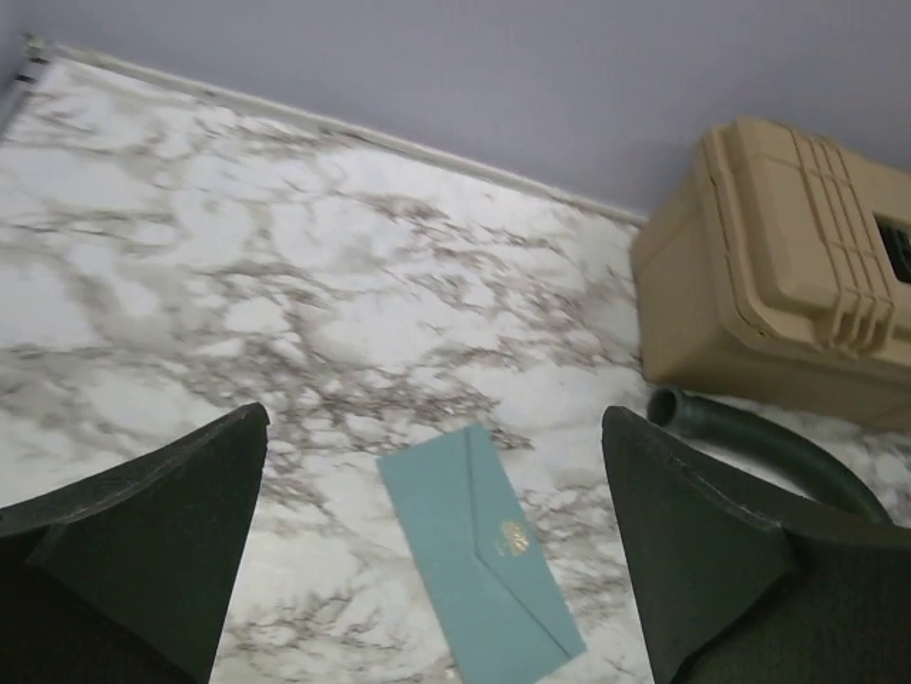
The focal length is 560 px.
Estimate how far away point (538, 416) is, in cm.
56.9
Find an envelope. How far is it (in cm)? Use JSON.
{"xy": [510, 630], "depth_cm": 47.0}
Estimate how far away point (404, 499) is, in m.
0.492
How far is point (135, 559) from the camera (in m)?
0.088
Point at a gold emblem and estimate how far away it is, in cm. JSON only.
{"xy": [514, 533], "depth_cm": 50.7}
